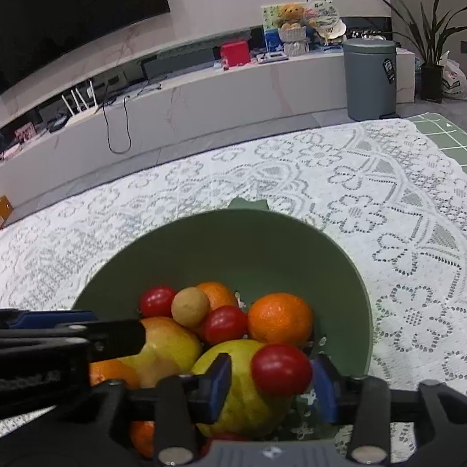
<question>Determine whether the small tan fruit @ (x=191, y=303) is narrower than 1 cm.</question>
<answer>no</answer>
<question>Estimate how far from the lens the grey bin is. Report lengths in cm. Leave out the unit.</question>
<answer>129.5</answer>
